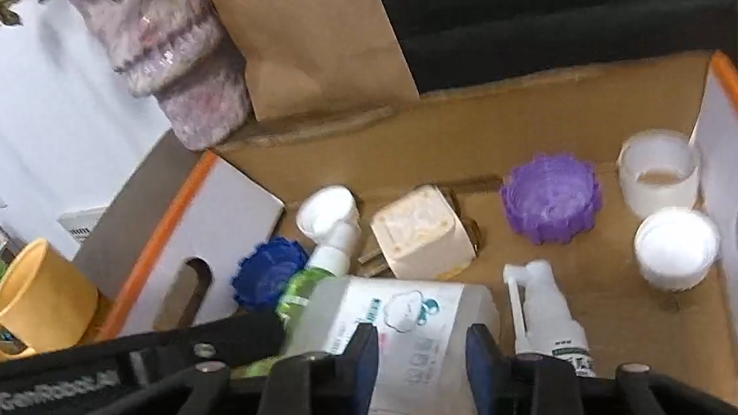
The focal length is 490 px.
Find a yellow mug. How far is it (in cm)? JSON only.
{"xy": [36, 311], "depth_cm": 32.4}
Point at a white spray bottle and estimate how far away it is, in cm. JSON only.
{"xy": [547, 324], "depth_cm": 19.4}
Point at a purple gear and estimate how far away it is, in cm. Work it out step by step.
Pixel: (551, 196)
Edge pixels: (501, 202), (601, 195)
Apparent size = sqrt((601 - 501)^2 + (202 - 195)^2) = 100 px
Real size ≈ 5.4 cm
Depth = focal length * real size / apparent size = 490 * 5.4 / 100 = 26.5 cm
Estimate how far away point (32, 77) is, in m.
0.665
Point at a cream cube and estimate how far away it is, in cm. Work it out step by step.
Pixel: (423, 242)
Edge pixels: (385, 258), (459, 219)
Apparent size = sqrt((459 - 385)^2 + (258 - 219)^2) = 84 px
Real size ≈ 4.3 cm
Depth = focal length * real size / apparent size = 490 * 4.3 / 84 = 25.1 cm
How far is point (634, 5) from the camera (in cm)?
28.3
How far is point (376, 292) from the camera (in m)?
0.218
